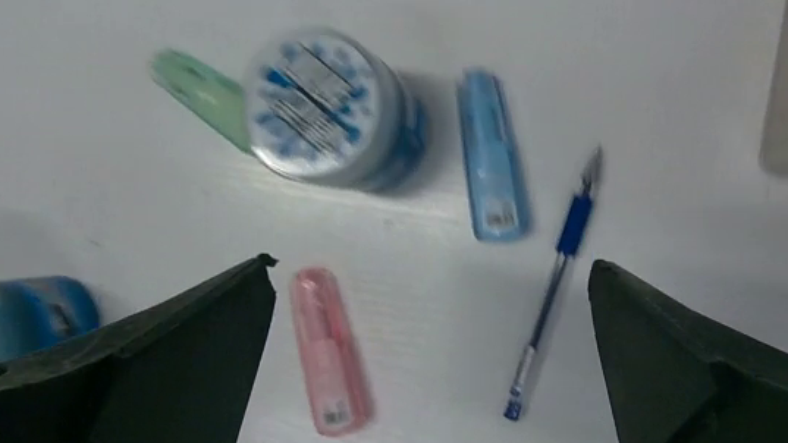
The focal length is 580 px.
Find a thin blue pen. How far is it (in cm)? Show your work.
Position in the image: (583, 201)
Endpoints: (508, 419), (601, 150)
Apparent size = sqrt((601 - 508)**2 + (419 - 150)**2) = 285 px
True size ~ 13.7 cm
Depth = focal length * true size / apparent size = 580 * 13.7 / 285 = 27.9 cm
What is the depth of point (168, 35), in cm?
32.7
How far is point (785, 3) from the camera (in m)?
0.27
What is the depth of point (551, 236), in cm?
28.1
